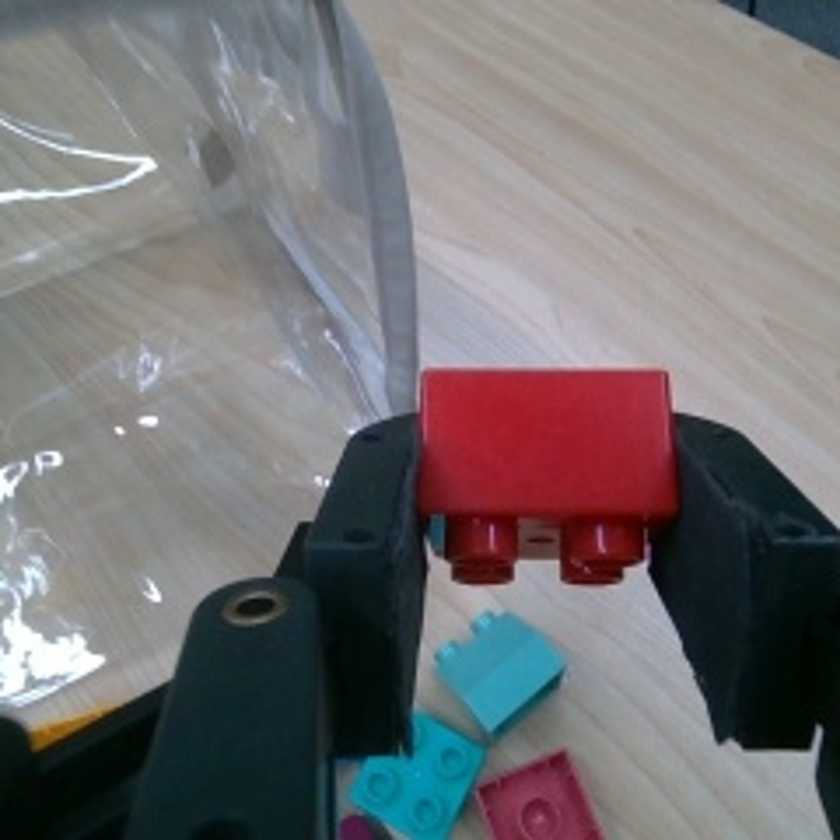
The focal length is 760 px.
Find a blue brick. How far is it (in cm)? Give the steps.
Pixel: (502, 670)
Edges: (464, 698), (538, 633)
Span in pixels = √((538 − 464)² + (698 − 633)²) = 98 px
Actual span ≈ 3.0 cm
Distance = focal length × actual span / span in pixels = 760 × 3.0 / 98 = 23.3 cm
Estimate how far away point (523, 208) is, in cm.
37.4
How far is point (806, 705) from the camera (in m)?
0.076
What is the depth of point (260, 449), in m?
0.308
